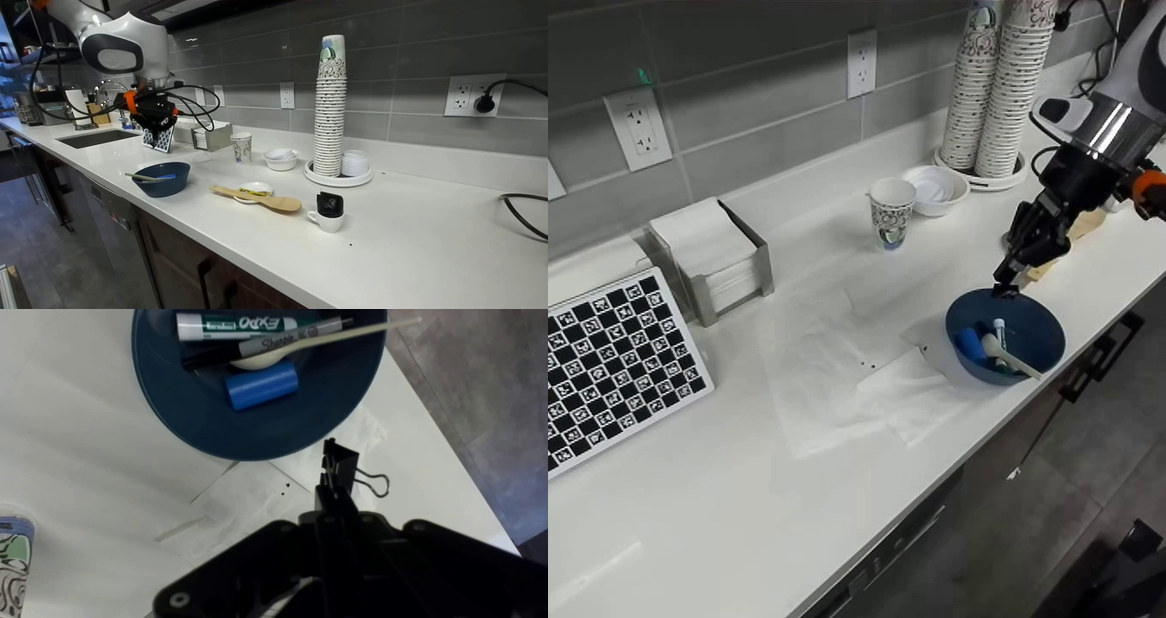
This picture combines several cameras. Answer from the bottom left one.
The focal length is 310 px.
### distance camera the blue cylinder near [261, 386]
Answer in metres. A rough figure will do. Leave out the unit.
0.27

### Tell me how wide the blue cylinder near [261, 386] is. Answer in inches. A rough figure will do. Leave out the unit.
1

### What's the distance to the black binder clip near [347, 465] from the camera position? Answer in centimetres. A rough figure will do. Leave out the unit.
16

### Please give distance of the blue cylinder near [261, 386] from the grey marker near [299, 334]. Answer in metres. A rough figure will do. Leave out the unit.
0.05

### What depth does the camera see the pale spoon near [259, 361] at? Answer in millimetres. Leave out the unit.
252

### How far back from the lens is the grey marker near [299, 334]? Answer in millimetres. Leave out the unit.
242

